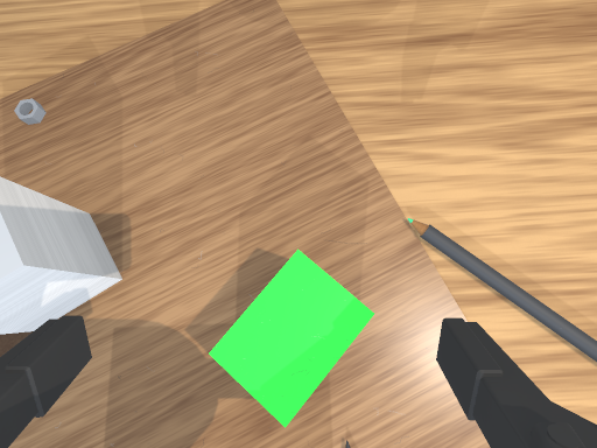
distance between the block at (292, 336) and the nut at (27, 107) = 0.216 m.
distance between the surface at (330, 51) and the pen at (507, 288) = 0.171 m.
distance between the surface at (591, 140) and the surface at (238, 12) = 0.229 m.
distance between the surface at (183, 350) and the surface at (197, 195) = 0.085 m.
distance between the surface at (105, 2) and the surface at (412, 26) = 0.205 m.
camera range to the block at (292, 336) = 0.136 m.
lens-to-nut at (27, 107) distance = 0.215 m.
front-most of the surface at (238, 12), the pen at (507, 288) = The pen at (507, 288).
